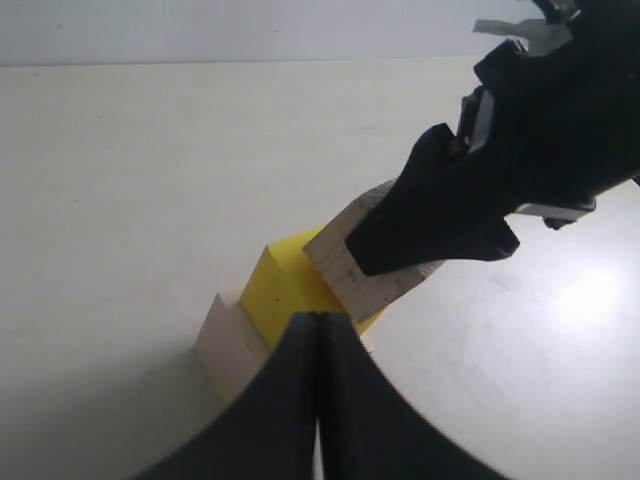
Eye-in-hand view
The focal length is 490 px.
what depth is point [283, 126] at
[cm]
57.9 centimeters.
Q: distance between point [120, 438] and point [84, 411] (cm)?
2.9 centimeters.
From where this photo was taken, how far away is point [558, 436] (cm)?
43.6 centimeters.
